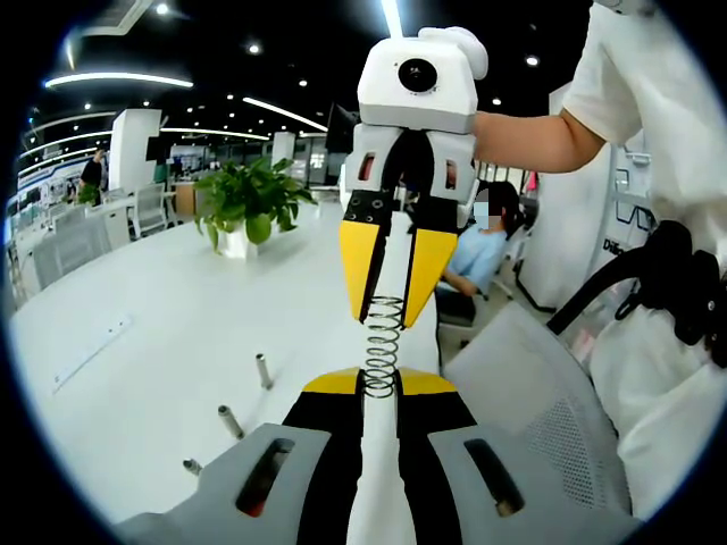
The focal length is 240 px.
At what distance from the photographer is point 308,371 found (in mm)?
316

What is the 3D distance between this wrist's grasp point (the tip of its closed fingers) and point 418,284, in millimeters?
53

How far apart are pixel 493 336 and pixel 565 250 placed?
91.14 inches

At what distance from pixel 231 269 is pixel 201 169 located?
21.114 ft

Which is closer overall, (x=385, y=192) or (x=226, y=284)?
(x=385, y=192)

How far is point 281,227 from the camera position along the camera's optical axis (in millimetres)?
686

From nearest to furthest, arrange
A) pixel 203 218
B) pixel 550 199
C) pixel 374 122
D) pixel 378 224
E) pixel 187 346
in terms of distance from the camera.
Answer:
1. pixel 378 224
2. pixel 374 122
3. pixel 187 346
4. pixel 203 218
5. pixel 550 199

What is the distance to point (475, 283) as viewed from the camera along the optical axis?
98.1 centimetres

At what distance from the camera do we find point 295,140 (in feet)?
17.191

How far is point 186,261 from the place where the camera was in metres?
0.561

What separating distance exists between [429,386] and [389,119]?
6.08 inches

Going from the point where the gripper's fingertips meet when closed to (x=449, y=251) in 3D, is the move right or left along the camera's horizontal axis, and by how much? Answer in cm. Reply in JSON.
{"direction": "right", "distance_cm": 3.1}

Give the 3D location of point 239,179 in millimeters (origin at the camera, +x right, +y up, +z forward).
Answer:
(-358, 227, 534)

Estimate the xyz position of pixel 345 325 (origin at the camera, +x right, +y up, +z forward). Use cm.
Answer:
(-5.4, -10.9, 43.6)

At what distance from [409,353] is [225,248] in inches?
23.58

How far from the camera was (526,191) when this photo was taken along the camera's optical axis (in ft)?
7.747

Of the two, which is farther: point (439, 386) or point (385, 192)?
point (385, 192)

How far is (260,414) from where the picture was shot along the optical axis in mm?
229

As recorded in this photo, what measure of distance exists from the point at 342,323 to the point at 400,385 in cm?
36.5

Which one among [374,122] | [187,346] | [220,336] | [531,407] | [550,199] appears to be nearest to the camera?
[374,122]

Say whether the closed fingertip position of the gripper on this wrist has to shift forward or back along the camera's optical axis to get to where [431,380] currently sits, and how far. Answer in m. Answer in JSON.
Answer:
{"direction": "back", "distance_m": 0.024}

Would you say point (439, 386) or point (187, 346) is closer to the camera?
point (439, 386)

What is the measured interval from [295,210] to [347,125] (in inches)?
52.23

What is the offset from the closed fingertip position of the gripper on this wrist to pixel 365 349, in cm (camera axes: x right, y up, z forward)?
(-2.0, -7.9, 26.7)

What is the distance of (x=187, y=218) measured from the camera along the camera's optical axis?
3536 mm

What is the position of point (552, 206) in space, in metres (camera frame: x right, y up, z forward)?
(1.909, 0.646, 2.025)

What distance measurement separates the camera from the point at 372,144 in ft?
0.465
